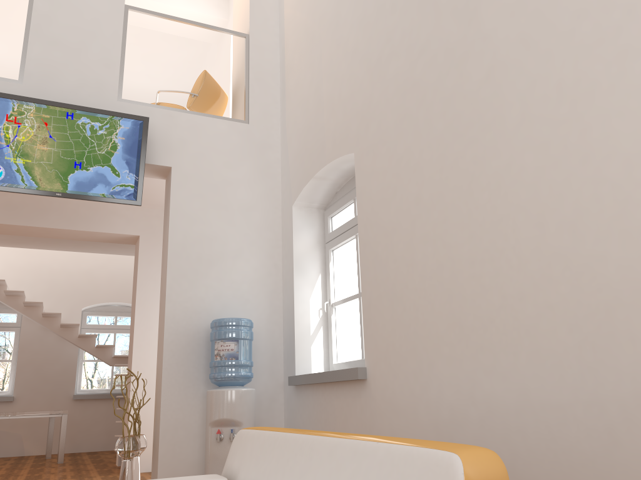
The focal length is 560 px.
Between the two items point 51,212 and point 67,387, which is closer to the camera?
point 51,212

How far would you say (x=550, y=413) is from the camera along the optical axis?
92.9 inches

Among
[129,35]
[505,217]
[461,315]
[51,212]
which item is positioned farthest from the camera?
[51,212]

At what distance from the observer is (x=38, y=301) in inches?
407

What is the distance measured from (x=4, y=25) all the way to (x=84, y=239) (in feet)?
10.5

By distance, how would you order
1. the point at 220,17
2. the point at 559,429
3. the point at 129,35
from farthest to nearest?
1. the point at 220,17
2. the point at 129,35
3. the point at 559,429

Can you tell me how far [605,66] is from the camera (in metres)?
2.26

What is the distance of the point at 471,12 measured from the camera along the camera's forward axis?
3093 millimetres

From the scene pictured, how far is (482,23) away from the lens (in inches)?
118

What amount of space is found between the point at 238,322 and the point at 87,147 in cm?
203

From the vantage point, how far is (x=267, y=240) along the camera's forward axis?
5553 mm

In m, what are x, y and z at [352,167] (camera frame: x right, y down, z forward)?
(0.27, -0.63, 4.80)

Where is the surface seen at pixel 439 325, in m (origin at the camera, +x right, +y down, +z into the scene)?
(0.67, 0.48, 3.12)

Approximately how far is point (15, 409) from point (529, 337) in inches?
390

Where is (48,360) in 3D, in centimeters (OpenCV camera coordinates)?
(-497, 221, 1013)

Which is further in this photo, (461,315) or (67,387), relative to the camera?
(67,387)

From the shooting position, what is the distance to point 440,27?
11.0ft

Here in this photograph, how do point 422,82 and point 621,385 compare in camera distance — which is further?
point 422,82

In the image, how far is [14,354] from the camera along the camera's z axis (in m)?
10.2

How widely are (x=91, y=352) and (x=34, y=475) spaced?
326 cm

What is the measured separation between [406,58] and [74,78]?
325 cm

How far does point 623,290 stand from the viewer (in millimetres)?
2099

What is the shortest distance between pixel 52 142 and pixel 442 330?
12.1 ft
